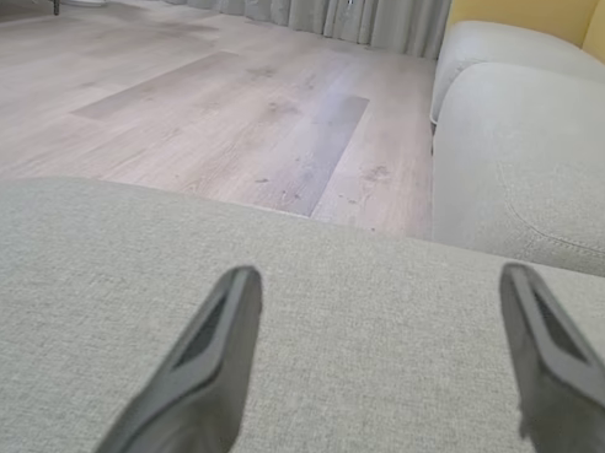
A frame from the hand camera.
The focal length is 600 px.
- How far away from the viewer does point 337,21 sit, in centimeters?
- 360.5 centimeters
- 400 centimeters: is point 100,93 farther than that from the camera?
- No
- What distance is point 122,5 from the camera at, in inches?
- 131.3 inches
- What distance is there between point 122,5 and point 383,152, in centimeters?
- 218.0 centimeters
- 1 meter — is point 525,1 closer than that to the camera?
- No
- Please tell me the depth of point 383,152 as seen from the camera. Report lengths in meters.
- 1.778 meters
